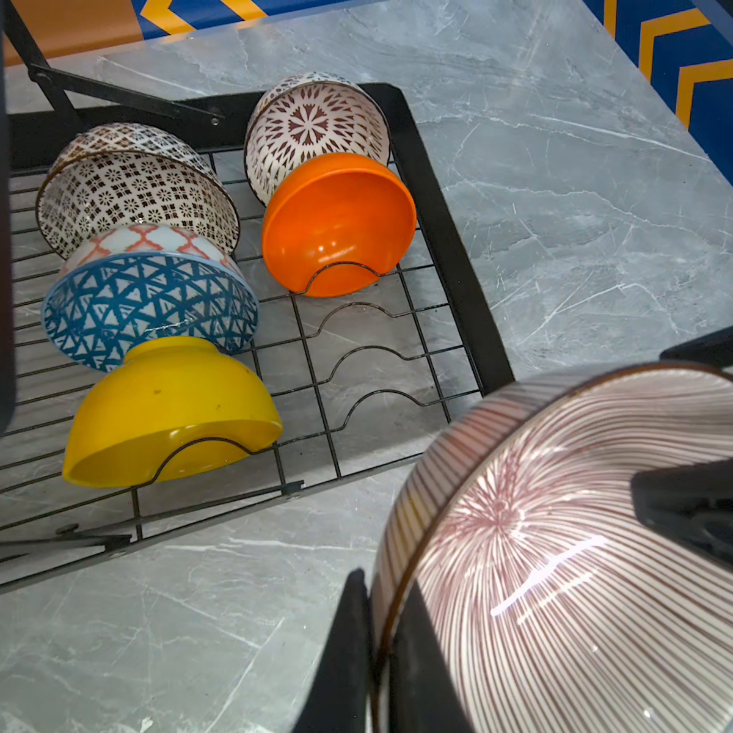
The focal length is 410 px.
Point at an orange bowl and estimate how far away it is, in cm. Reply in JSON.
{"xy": [341, 212], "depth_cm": 30.7}
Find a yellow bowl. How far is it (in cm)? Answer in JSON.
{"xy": [182, 393], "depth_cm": 19.7}
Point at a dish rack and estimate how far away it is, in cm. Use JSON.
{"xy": [345, 372], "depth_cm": 33.0}
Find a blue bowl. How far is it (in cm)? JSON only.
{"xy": [129, 299], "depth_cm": 22.1}
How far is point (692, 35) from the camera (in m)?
0.53
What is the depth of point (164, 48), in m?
0.41
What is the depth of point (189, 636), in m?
0.26
